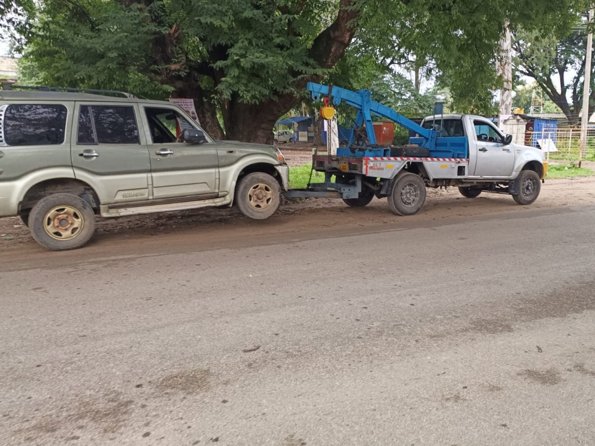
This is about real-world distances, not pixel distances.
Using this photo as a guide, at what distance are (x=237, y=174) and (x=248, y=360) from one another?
5.13m

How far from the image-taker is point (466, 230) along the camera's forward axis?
8.60 metres

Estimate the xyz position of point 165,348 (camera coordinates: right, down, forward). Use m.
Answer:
(-0.99, 0.95, 3.96)

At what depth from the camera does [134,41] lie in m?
9.14

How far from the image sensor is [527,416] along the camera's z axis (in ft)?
9.68

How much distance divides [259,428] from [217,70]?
8652mm

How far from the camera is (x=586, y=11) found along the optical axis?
35.3ft

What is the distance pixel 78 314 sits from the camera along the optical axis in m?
4.71

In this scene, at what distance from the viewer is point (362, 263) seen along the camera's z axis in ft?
21.0

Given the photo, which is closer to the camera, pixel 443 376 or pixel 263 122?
pixel 443 376

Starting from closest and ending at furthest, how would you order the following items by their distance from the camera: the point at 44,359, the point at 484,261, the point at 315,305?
the point at 44,359
the point at 315,305
the point at 484,261

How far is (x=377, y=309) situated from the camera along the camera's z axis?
471 centimetres

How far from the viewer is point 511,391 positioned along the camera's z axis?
3.24 metres

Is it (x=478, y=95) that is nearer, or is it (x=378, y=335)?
(x=378, y=335)

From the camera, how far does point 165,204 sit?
8.07 metres

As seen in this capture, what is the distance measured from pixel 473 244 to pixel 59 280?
550cm

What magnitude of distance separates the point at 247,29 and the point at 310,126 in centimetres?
4349

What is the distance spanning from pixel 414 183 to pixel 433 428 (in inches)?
310

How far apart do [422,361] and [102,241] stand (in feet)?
19.0

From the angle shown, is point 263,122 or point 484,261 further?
point 263,122

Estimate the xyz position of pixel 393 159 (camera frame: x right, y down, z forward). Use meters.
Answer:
(1.88, -1.24, 9.91)

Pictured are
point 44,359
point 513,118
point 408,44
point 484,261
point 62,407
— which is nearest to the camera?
point 62,407

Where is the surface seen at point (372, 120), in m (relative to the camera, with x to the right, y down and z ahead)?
(1.60, -2.17, 10.83)
